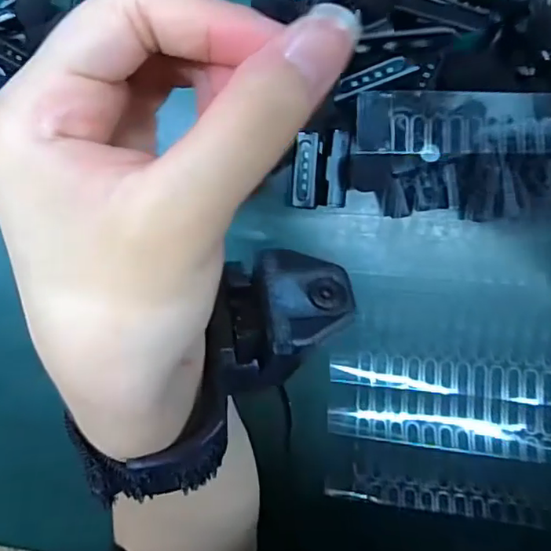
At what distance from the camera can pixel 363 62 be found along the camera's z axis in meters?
0.29

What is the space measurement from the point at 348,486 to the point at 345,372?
0.206 ft

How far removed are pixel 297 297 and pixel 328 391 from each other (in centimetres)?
18.4

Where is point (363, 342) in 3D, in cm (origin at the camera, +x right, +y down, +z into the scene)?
(4.7, 3.5, 34.0)

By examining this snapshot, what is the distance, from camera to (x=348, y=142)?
0.31 m

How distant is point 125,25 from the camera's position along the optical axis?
0.10m

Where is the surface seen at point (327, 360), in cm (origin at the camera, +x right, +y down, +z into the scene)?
(2.7, 4.6, 34.2)

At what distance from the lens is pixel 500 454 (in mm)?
347

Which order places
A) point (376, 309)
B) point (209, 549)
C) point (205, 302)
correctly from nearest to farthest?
point (205, 302) → point (209, 549) → point (376, 309)

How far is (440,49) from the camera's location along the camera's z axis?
281 millimetres

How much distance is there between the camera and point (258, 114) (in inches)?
3.79

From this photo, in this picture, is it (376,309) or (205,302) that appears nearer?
(205,302)

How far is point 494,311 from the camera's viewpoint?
1.101 feet

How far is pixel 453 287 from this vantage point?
0.32 metres

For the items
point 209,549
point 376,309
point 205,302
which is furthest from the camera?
point 376,309

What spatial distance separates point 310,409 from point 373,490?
5.5 centimetres

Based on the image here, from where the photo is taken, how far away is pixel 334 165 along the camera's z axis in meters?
0.31

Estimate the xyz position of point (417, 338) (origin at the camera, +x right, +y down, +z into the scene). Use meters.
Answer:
(0.078, 0.032, 0.341)

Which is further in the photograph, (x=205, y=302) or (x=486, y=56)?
(x=486, y=56)

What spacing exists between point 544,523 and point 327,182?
218mm

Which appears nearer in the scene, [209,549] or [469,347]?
[209,549]

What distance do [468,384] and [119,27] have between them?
0.30 m

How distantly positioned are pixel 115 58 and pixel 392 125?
22.6 centimetres
